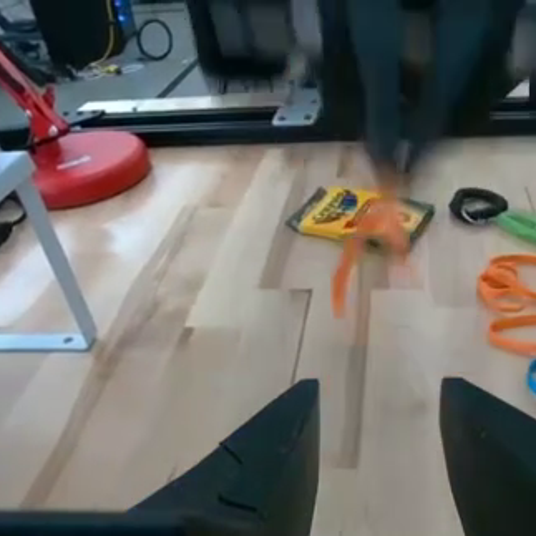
[request] Tell me the distance from the viewpoint to the yellow crayon box at <357, 211>.
[reply] 47.3 cm
[request] aim check on the yellow crayon box at <357, 211>, tolerance 2 cm
Yes or no?
[reply] No
